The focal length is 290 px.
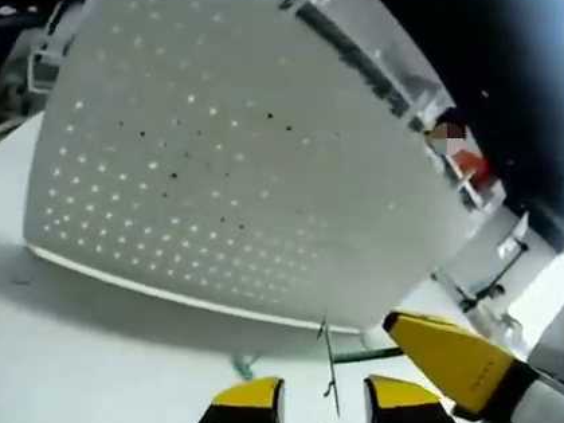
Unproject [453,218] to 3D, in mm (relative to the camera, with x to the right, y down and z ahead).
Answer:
(325, 6, 476)

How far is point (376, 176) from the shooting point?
1.187 ft

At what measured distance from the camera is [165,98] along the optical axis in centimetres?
23.9

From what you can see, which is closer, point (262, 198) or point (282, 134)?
point (282, 134)

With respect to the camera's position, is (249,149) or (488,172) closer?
(249,149)

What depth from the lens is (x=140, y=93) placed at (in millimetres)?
228

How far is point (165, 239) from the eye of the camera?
0.326 m

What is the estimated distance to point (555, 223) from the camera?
316.6cm

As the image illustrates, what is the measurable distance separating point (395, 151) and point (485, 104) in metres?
3.494

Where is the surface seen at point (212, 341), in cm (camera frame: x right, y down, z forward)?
(-10.2, 17.8, 36.3)

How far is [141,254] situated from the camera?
325 millimetres

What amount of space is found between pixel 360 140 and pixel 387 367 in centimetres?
52.5

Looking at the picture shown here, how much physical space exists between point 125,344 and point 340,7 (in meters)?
3.052

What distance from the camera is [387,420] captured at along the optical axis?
0.062 metres

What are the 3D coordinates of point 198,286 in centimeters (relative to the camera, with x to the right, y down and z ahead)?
(-12.1, 10.3, 38.3)

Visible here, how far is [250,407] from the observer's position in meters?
0.078

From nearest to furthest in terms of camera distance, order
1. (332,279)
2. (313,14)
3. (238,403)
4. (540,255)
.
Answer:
(238,403) → (332,279) → (313,14) → (540,255)

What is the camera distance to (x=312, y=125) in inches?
11.73

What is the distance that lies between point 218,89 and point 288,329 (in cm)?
41.0

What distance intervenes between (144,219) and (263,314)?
0.266m

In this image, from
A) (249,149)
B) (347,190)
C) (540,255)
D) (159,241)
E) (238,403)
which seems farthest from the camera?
(540,255)
